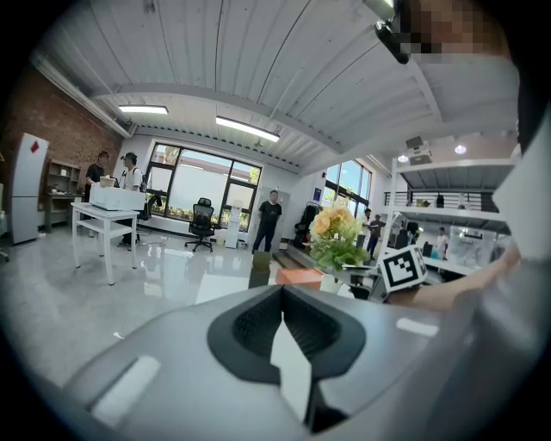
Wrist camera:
Report the depth difference of pixel column 246, row 245 with respect to pixel column 296, row 282. Give it in m.

3.07 metres

hey which is further back, pixel column 318, row 177 or pixel column 349, row 136

pixel column 318, row 177

Need to know the nearer one: pixel column 179, row 144 or pixel column 355, row 149.

pixel column 355, row 149

Depth of pixel column 221, row 188 from the viewer (m)?

3.65 metres

Determine the distance from pixel column 355, row 149 to pixel column 349, row 136. Give it in m.

0.27 metres

